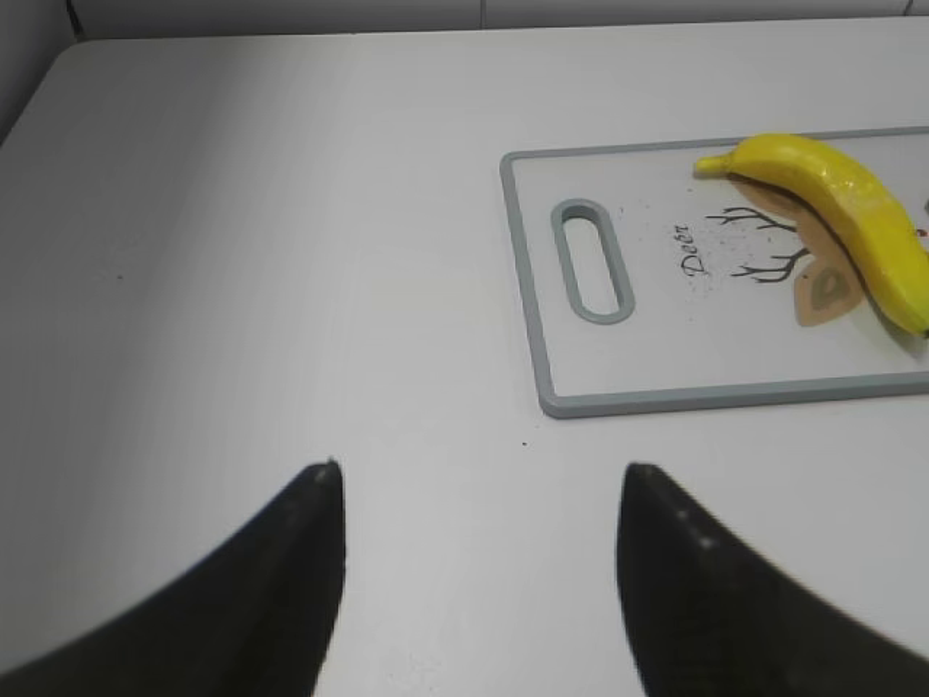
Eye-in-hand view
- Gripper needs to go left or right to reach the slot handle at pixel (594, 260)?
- Relative to my fingers, the slot handle at pixel (594, 260) is on my right.
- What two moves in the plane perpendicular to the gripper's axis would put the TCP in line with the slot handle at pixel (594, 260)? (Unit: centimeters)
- To center the slot handle at pixel (594, 260) on the tool axis, the gripper moves 7.8cm to the right and 4.9cm down.
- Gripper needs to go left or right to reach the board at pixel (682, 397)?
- Relative to my fingers, the board at pixel (682, 397) is on my right.
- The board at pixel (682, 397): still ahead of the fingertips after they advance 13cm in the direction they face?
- Yes.
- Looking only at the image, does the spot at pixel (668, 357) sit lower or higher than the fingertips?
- The spot at pixel (668, 357) is higher in the image.
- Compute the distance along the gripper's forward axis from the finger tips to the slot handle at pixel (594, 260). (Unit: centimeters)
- In the gripper's forward direction, the gap from the tips to the slot handle at pixel (594, 260) measures 34.8cm.
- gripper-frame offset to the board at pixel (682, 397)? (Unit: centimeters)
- In the end effector's own frame, reaching the board at pixel (682, 397) takes a move of 11.4cm to the right, 10.1cm down and 25.4cm forward.
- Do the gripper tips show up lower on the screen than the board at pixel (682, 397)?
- Yes.
